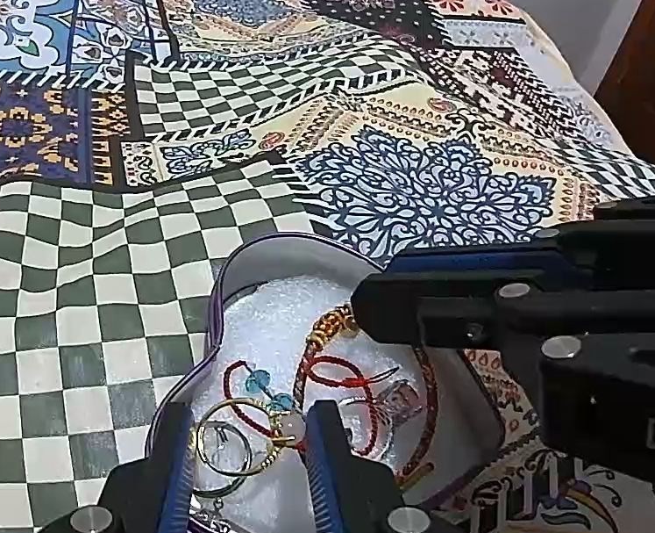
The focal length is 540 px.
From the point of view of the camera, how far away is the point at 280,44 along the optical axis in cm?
42.4

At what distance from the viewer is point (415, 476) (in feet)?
0.468

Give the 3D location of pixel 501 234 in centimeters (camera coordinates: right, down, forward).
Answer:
(8.0, -1.5, 23.8)

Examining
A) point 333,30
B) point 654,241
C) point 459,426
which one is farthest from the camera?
point 333,30

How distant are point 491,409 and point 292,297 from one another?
0.072m

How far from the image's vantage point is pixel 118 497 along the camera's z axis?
8.1 centimetres

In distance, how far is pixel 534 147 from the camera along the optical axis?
0.280 m

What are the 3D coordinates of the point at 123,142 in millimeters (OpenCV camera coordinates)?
(-112, -70, 279)

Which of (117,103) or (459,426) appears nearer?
(459,426)

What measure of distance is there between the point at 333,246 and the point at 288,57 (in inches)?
10.78

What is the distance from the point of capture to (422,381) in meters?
0.161

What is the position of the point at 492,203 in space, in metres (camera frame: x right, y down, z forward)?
(0.080, -0.030, 0.252)

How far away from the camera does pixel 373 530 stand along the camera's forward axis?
0.079 m

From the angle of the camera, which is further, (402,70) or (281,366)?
(402,70)

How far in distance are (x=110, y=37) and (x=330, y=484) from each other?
1.169 feet

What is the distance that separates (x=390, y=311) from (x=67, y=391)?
10.1cm

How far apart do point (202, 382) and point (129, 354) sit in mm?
32

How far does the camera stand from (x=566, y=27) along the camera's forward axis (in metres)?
1.769

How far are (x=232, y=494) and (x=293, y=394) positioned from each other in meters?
0.035

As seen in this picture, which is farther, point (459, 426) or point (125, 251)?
point (125, 251)

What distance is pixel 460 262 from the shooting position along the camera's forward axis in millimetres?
134

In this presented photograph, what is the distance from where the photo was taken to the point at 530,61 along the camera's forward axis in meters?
0.564

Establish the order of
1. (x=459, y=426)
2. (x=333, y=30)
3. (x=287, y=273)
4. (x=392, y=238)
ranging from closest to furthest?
(x=459, y=426), (x=287, y=273), (x=392, y=238), (x=333, y=30)
